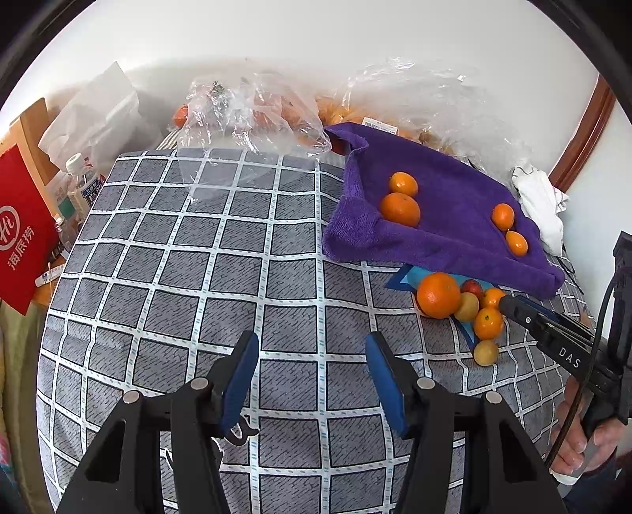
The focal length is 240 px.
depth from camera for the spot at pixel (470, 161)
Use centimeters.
34.1
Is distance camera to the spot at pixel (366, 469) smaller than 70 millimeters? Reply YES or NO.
NO
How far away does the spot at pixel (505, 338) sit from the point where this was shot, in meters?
0.192
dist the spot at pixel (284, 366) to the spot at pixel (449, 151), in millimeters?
417
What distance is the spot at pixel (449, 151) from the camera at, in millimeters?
333
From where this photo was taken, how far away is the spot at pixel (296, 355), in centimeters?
15.2
